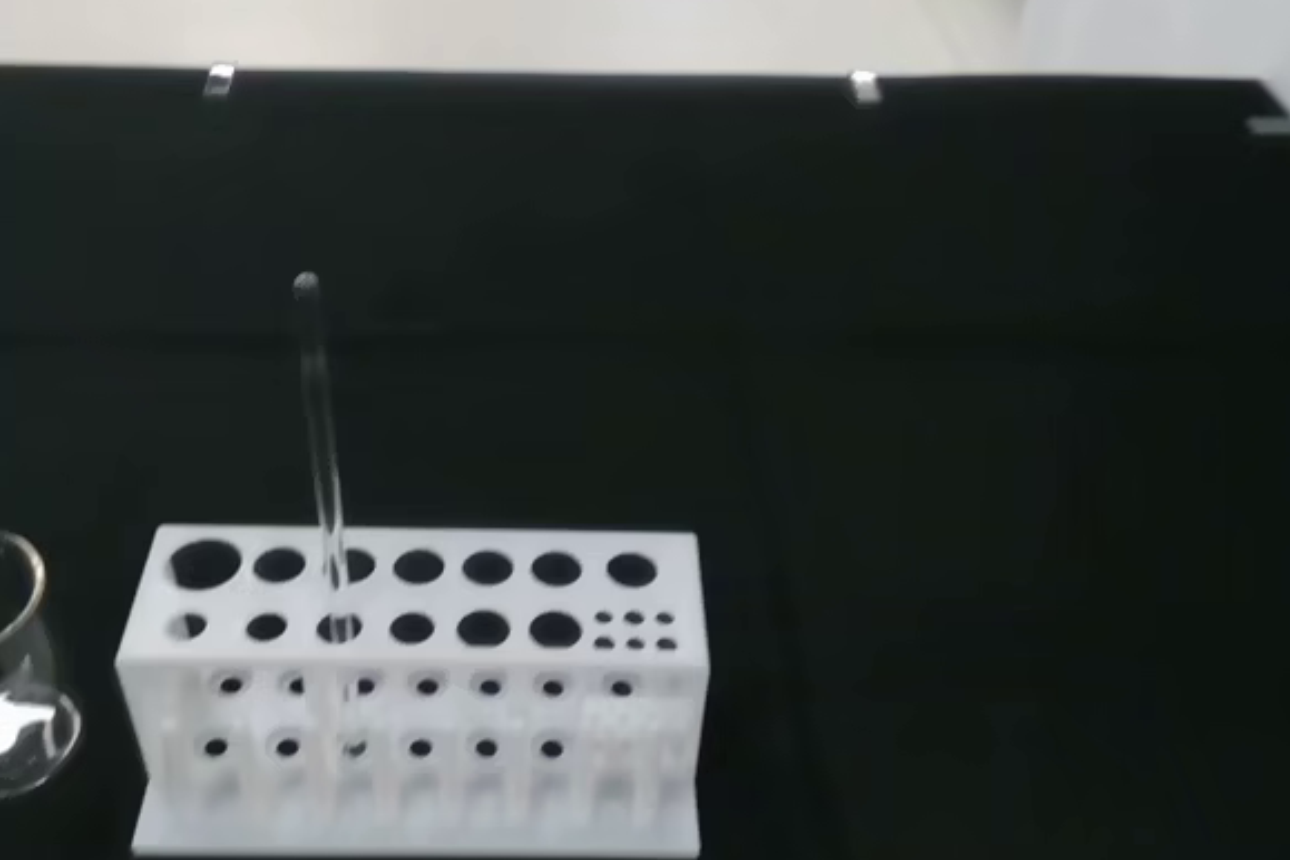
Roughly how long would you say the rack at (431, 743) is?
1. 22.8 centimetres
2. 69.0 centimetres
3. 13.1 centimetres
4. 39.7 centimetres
1. 22.8 centimetres
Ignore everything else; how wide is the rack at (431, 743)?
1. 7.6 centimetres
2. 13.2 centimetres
2. 13.2 centimetres
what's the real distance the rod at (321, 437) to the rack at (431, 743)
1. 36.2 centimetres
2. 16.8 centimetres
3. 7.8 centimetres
2. 16.8 centimetres
